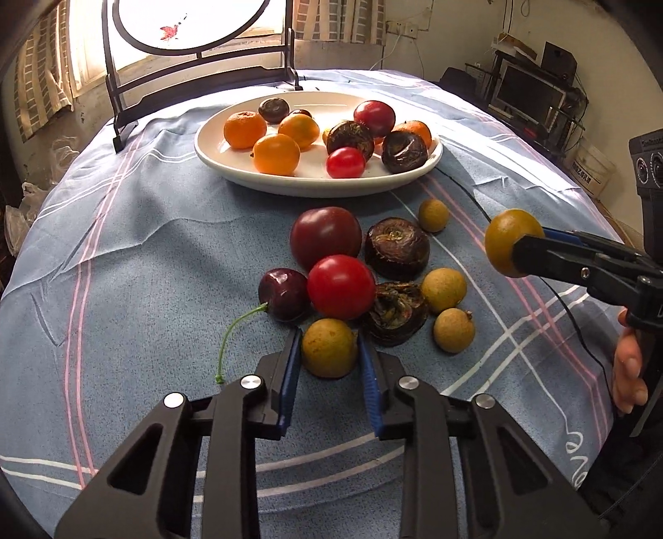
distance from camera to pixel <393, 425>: 6.5 centimetres
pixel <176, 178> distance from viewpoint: 21.4 centimetres
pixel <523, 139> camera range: 72.3 centimetres
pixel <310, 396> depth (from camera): 11.1 centimetres
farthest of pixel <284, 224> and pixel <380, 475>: pixel <284, 224>
